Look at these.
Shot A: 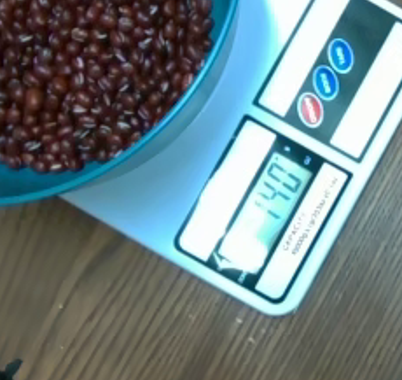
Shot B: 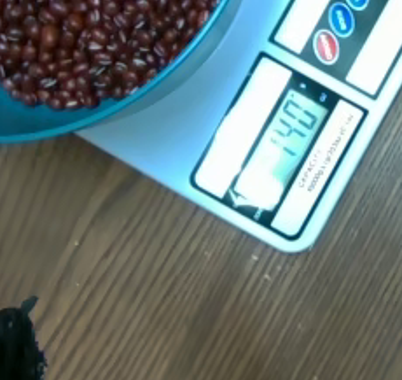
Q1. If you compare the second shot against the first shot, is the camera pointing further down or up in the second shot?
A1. down

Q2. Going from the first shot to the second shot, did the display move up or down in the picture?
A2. up

